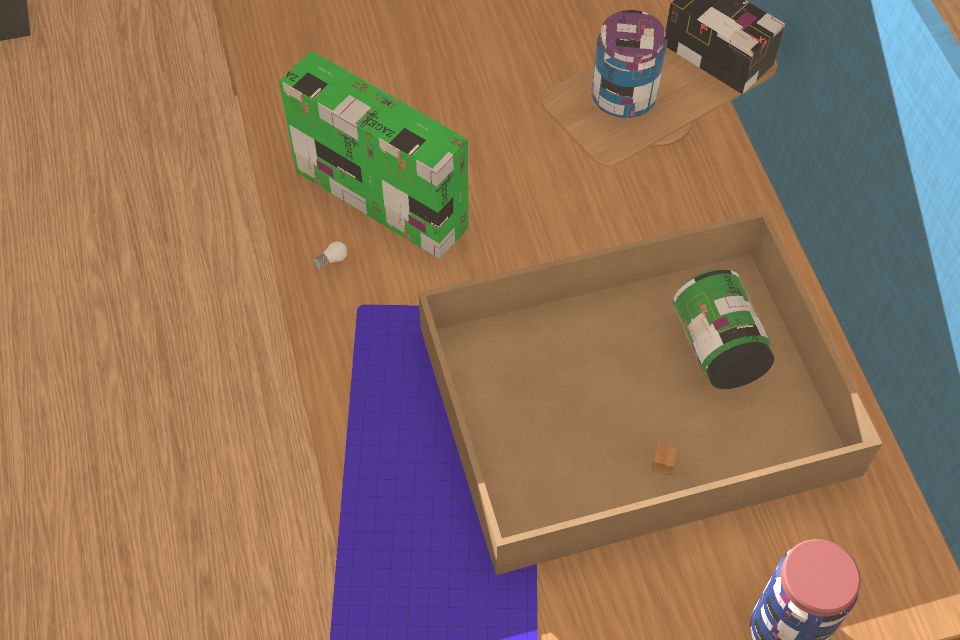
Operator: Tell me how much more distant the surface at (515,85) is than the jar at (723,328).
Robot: 29 centimeters, approximately.
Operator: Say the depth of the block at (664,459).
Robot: It's 132 centimeters away.
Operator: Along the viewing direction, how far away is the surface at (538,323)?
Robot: The depth is 144 centimeters.
